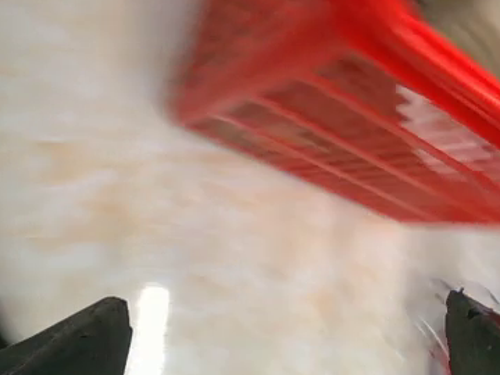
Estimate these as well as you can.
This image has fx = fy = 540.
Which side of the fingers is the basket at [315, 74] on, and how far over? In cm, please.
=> Right 1.3 cm
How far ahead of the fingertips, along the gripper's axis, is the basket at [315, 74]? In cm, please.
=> 13.0 cm
